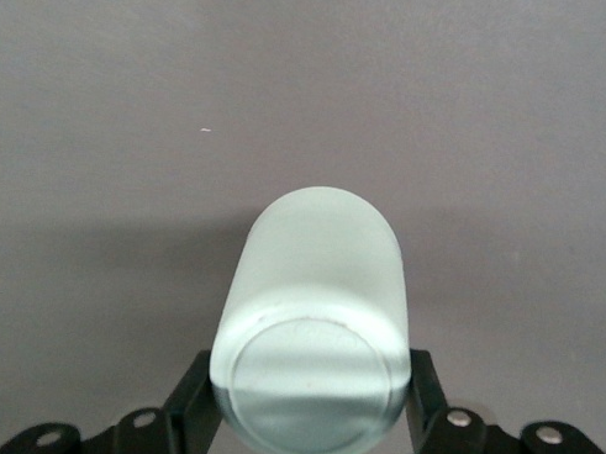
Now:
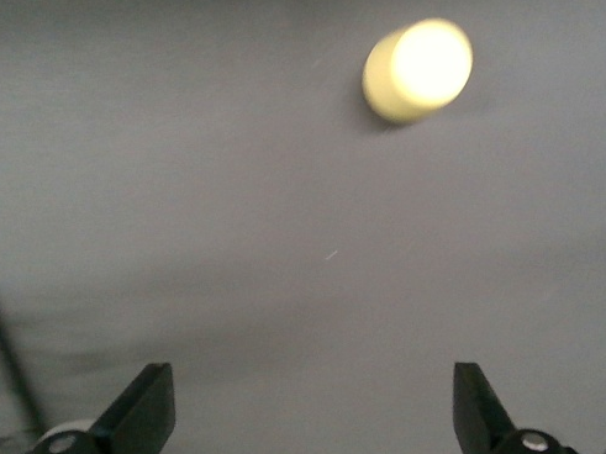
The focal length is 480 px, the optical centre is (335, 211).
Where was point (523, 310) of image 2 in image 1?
[471, 280]
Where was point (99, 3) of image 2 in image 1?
out of view
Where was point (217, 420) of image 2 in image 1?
[10, 336]
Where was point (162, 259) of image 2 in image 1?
out of view
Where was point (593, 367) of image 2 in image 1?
[554, 384]
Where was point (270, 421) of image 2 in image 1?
[84, 354]
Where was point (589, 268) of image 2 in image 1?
[580, 240]
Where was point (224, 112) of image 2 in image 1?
out of view
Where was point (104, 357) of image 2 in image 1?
out of view
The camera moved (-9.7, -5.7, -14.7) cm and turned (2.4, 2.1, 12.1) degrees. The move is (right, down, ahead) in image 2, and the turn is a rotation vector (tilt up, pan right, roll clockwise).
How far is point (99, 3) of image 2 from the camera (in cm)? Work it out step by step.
In image 1: out of view, so can't triangulate
Depth by eye ≈ 38.9 cm
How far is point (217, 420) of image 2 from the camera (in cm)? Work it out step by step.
In image 1: (10, 336)
Lens distortion: small
With the camera's turn undone = (10, 336) rotated by (-2.4, -2.1, -12.1) degrees = (16, 431)
Shift in x = 16 - 217 = -201 px
Pixels from centre = 16 - 335 = -319 px
Depth = (focal length · move right - pixels from centre · move ahead) / shift = (480 · (-9.7) - (-319) · (-14.7)) / (-201) = (-4656 - 4689.3) / (-201) = -9345.3 / (-201) = 46.5 cm
